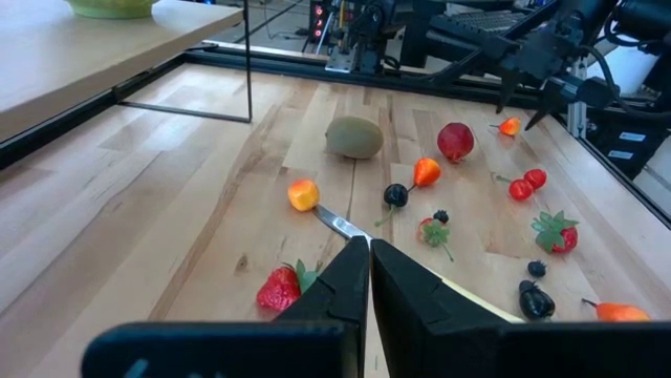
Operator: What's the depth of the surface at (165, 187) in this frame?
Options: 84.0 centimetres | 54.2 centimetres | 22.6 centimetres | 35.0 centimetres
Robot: 35.0 centimetres
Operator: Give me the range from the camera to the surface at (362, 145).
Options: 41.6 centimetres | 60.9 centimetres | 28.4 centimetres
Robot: 41.6 centimetres
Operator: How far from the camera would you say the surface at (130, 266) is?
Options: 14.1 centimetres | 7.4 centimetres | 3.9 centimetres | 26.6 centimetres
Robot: 26.6 centimetres
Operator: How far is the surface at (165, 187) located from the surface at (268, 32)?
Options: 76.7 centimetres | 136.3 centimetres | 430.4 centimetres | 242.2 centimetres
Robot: 430.4 centimetres
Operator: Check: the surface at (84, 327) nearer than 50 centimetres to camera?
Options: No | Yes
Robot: Yes
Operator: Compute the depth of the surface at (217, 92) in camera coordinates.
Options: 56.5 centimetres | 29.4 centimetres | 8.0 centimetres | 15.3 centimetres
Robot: 56.5 centimetres
